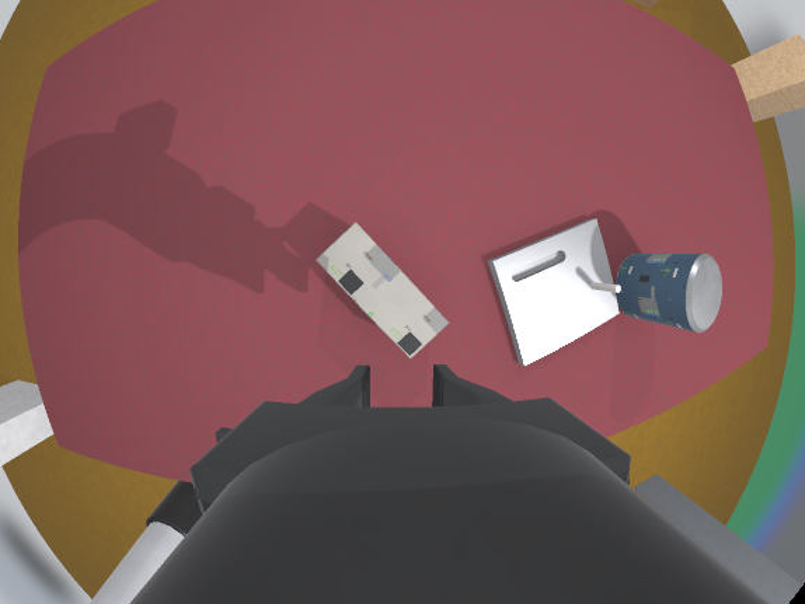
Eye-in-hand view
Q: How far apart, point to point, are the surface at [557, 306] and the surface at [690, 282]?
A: 135 mm
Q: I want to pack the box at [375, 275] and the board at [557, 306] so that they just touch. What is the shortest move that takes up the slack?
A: 64 mm
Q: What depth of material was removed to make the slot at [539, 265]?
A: 9 mm
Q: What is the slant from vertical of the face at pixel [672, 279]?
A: 0°
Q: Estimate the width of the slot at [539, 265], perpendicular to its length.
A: 11 mm
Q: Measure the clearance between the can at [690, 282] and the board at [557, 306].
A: 7 mm
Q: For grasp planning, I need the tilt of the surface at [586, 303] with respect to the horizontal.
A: 0°
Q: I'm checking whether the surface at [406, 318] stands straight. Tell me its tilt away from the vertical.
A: 90°
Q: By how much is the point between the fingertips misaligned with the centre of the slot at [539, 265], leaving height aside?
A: 154 mm
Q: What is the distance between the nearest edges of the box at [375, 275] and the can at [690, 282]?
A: 211 mm
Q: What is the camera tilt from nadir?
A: 9°
